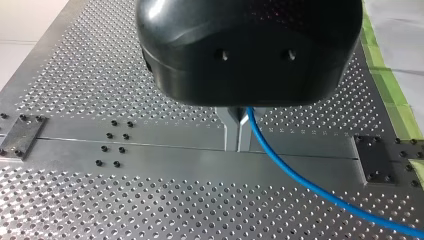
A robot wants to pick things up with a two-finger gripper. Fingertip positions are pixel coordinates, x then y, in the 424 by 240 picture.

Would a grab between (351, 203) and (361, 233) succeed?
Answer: Yes

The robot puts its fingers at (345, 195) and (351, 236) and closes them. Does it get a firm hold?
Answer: Yes

